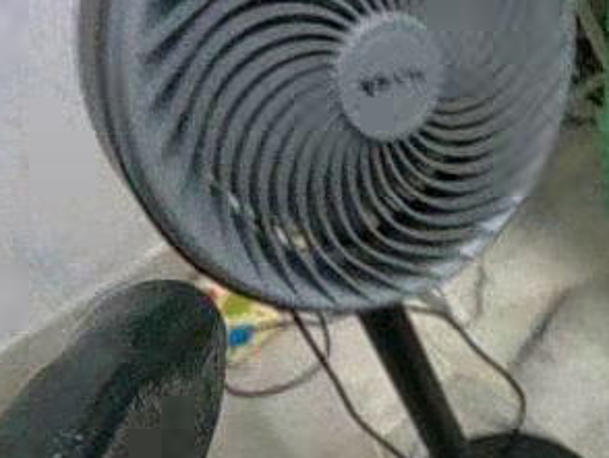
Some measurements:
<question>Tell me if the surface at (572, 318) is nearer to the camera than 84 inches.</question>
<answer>yes</answer>
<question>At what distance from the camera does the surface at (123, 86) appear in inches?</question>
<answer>15.1 inches</answer>
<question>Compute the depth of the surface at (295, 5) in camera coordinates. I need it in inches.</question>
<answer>15.6 inches</answer>
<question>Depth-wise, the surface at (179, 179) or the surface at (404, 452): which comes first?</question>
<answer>the surface at (179, 179)</answer>
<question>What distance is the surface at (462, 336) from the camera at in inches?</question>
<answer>43.1 inches</answer>
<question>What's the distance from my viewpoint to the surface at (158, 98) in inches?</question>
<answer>15.2 inches</answer>
